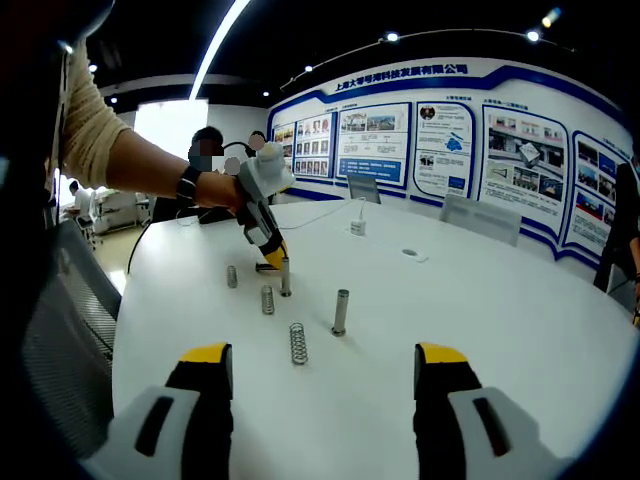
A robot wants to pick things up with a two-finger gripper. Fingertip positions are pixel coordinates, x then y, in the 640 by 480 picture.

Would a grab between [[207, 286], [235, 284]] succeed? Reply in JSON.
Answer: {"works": false, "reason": "slips"}

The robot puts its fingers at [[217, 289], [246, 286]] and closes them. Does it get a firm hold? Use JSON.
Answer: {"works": false, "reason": "misses"}

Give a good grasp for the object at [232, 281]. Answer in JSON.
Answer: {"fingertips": [[221, 280], [243, 278]]}

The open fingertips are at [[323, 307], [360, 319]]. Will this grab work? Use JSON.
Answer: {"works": true}

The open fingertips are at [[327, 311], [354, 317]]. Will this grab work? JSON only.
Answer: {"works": true}

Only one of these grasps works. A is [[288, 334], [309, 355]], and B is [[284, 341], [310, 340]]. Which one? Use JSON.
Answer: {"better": "B", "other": "slips"}

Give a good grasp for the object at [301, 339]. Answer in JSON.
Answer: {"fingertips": [[280, 345], [316, 343]]}

